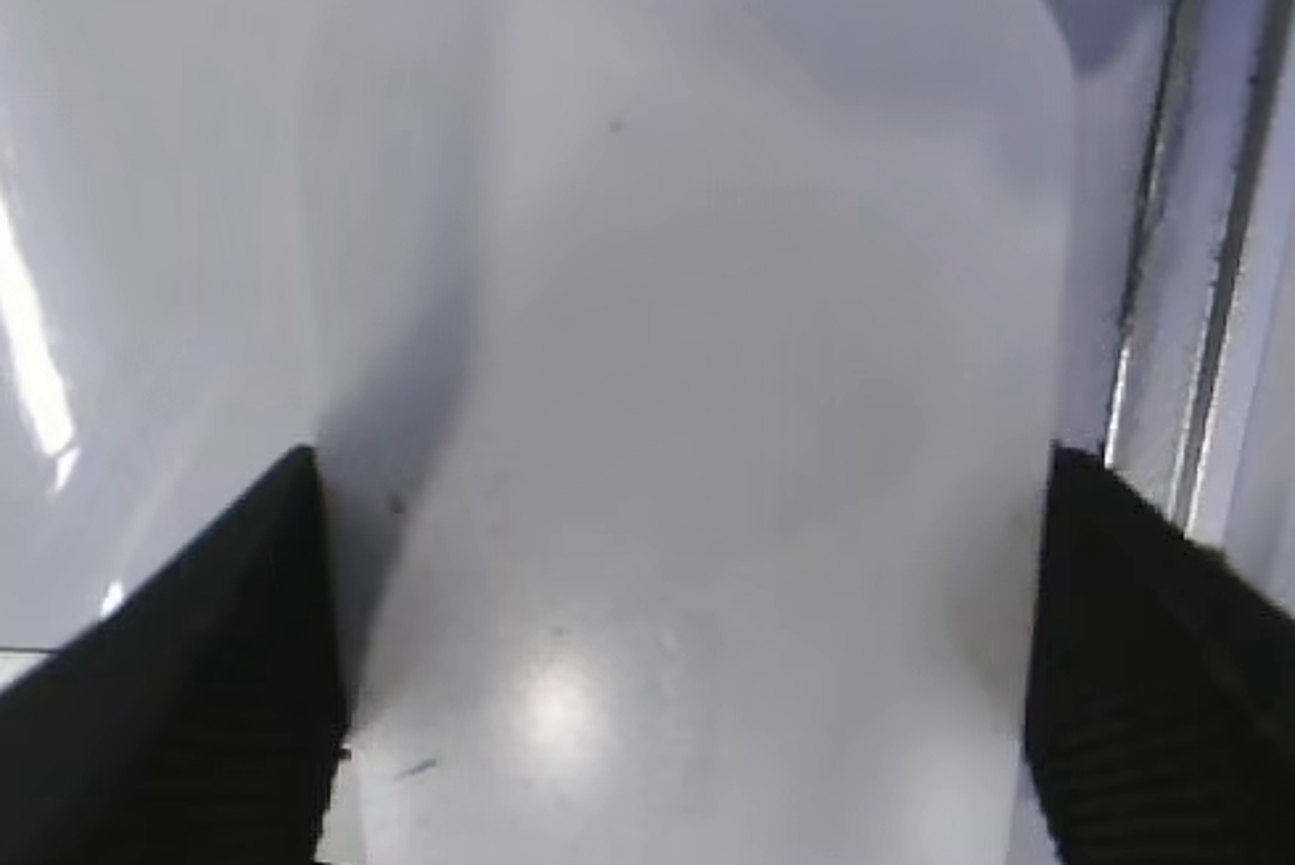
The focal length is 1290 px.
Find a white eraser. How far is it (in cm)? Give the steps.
Position in the image: (691, 329)
Edge pixels: (321, 425), (1053, 425)
Span in pixels = 1053 - 321 = 732 px
Actual span: about 5.9 cm
Depth = focal length * actual span / span in pixels = 1290 * 5.9 / 732 = 10.4 cm
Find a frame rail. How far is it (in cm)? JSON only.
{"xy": [1219, 197], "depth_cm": 16.6}
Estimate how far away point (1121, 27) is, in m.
0.16
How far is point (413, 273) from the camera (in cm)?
10.1
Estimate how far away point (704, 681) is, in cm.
11.1
